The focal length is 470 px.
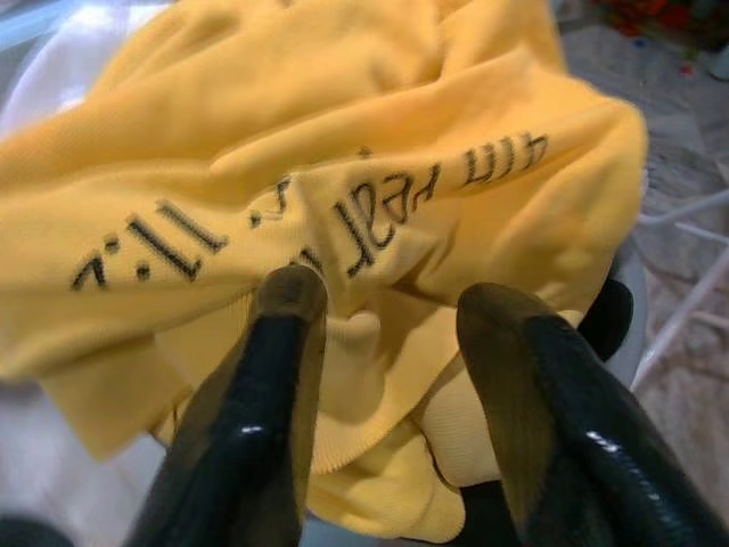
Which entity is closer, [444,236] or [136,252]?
[136,252]

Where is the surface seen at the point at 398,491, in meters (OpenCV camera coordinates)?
(0.011, 0.080, 0.169)

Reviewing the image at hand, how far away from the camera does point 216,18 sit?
0.623 ft

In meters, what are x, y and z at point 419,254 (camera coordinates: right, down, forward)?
(0.020, -0.008, 0.177)

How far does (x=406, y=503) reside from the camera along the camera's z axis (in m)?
0.168

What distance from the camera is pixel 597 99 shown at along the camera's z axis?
22.3 cm

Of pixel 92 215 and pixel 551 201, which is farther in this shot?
pixel 551 201

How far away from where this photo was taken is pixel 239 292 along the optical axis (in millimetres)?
135

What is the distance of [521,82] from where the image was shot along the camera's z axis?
0.725ft

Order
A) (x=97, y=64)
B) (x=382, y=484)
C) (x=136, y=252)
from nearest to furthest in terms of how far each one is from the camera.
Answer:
(x=136, y=252) < (x=382, y=484) < (x=97, y=64)

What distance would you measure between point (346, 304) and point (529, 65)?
0.170 metres

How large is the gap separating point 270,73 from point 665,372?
40.36 inches

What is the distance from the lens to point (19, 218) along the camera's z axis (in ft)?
0.391

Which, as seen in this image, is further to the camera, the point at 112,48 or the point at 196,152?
the point at 112,48

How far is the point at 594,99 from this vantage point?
22.2 centimetres

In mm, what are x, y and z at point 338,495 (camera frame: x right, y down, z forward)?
(-10, 81, 170)

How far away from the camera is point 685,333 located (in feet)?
3.188

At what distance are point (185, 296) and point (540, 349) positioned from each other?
0.333ft

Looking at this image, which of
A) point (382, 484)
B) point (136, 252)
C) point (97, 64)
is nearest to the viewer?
point (136, 252)

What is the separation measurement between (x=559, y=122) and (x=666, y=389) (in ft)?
3.017

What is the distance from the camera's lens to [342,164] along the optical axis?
14.6cm

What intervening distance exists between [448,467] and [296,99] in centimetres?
15.1

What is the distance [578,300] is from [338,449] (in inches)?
5.54
